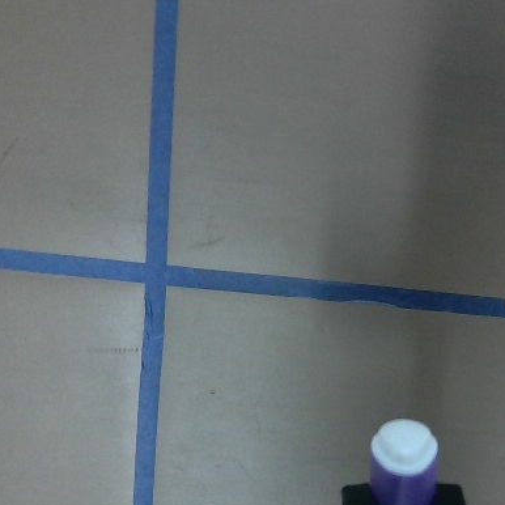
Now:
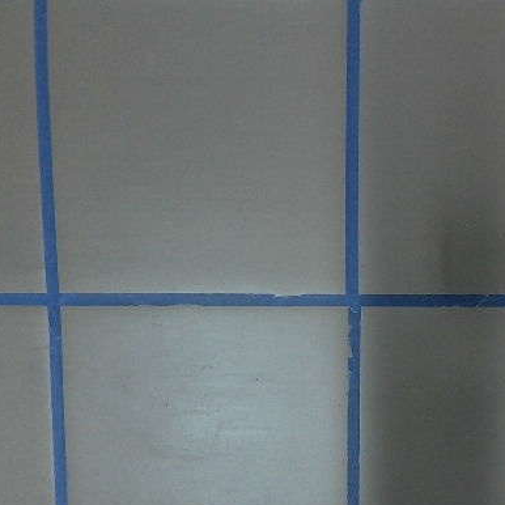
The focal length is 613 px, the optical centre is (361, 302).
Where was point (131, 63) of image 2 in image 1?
out of view
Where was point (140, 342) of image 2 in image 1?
[289, 353]
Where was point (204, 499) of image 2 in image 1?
out of view
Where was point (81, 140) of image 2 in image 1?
[235, 11]
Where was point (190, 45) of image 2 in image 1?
out of view
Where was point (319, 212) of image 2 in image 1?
out of view
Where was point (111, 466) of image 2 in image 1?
out of view
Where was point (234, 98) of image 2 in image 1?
out of view
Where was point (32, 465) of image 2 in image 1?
out of view
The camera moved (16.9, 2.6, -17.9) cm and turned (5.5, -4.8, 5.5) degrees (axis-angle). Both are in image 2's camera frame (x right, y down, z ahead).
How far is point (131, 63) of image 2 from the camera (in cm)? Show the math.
Same point in image 1: out of view, so can't triangulate
Estimated depth ≈ 45.3 cm
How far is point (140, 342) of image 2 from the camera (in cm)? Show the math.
Same point in image 1: (289, 353)
Lens distortion: small
Without the rotation = (289, 353) rotated by (-5.5, 4.8, -5.5) degrees = (348, 417)
Disparity in x = 348 − 140 = 208 px
Pixels from centre = 348 − 361 = -13 px
Depth = (focal length × move right − pixels from centre × move ahead) ÷ disparity = (613 × 16.9 − (-13) × (-17.9)) ÷ 208 = (10359.7 − 232.7) ÷ 208 = 10127 ÷ 208 = 48.7 cm
